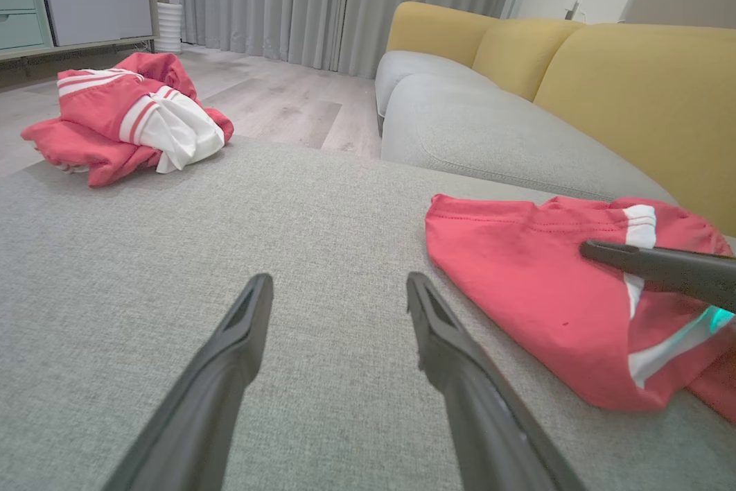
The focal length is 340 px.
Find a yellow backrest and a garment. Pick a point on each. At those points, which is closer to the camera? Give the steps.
Yellow backrest: at (665, 89), depth: about 78.6 cm
Garment: at (132, 124), depth: about 27.8 cm
Depths: 27.8 < 78.6
Closer to the camera: garment
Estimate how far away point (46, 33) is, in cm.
158.4
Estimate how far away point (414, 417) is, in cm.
15.9
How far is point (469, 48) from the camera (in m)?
2.38
